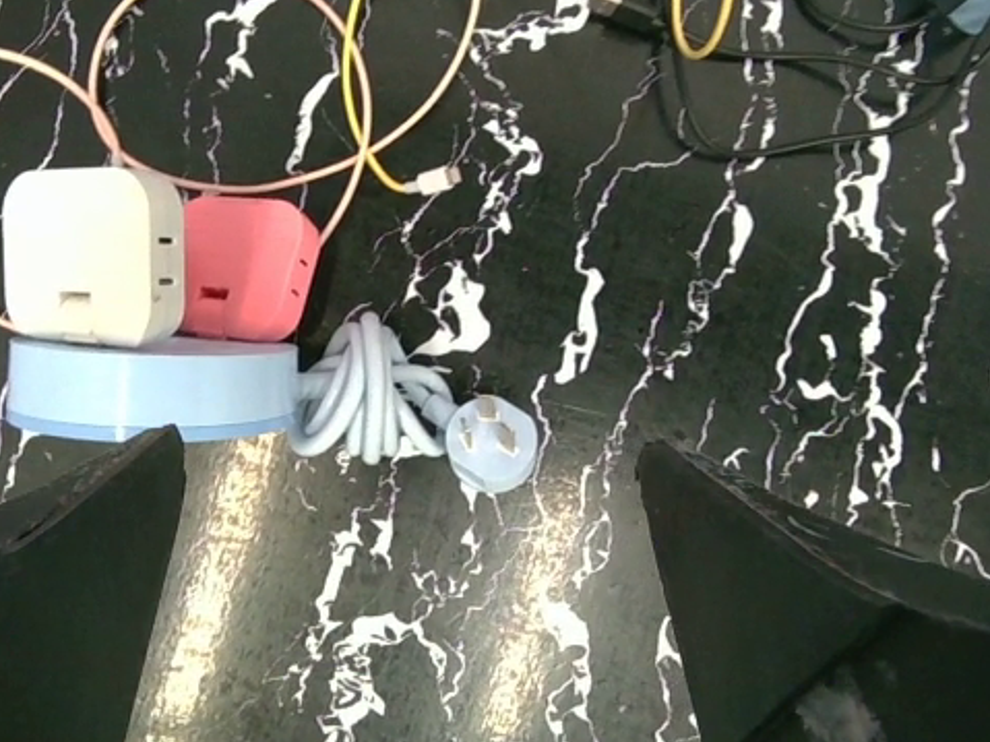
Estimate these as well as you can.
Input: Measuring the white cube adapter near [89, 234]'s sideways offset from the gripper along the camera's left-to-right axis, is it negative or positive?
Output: Negative.
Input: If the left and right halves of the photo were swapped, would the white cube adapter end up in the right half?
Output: Yes.
